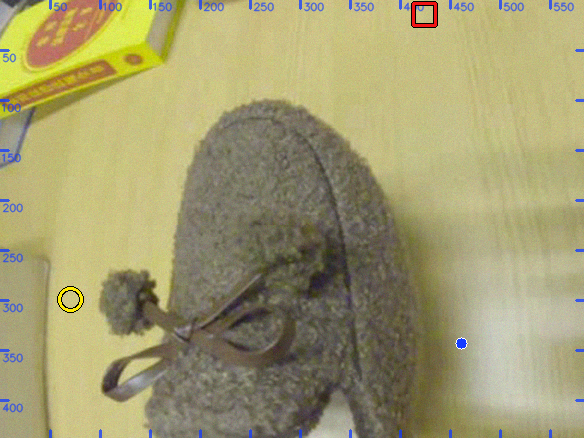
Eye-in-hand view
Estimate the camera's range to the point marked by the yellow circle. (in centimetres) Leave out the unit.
38.3
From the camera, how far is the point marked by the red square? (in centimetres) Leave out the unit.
32.0
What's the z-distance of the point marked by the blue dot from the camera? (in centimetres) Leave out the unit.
22.6
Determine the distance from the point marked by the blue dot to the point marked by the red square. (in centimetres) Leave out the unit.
26.4
